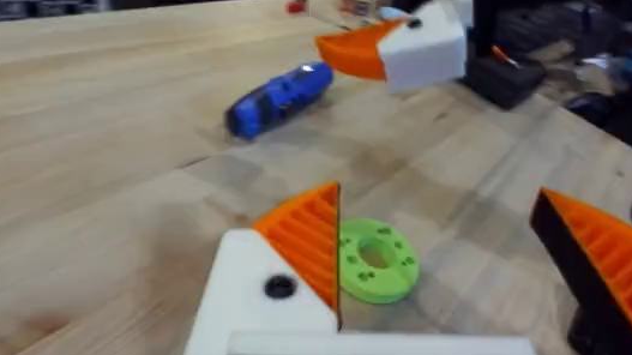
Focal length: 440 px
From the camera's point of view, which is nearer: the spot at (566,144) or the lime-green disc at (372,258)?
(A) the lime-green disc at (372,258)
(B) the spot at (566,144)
A
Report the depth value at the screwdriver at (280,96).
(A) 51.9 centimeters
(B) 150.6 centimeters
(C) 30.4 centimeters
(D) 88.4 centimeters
A
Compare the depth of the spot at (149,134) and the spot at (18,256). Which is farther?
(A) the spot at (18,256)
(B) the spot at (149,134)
B
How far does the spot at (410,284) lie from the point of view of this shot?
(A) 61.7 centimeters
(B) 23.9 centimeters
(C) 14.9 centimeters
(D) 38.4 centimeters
D
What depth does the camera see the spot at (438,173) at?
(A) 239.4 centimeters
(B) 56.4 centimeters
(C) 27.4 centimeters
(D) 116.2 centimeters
B
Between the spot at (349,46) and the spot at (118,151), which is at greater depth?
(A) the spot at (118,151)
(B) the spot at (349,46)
A
